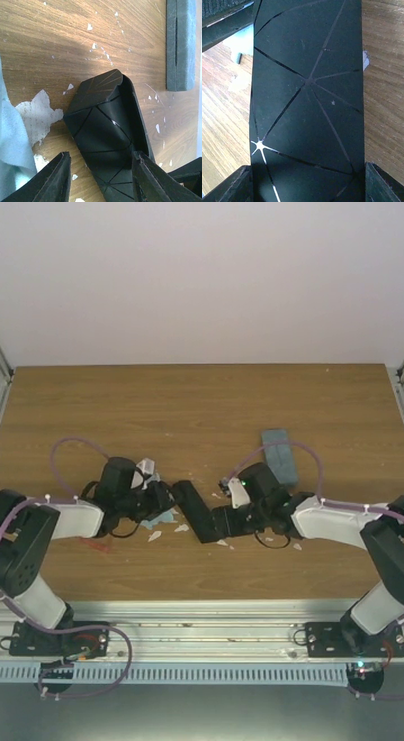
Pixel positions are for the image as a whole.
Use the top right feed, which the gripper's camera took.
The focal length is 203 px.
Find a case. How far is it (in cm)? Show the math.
Pixel: (306, 84)
Opposite edges: (250, 105), (363, 104)
Apparent size = √((363 - 250)² + (105 - 104)²) = 113 px
Physical size ≈ 5.0 cm
Distance from the camera = focal length · physical size / apparent size = 203 · 5.0 / 113 = 9.0 cm
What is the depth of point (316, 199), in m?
0.081
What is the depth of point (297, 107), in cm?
8.4
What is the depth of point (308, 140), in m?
0.083
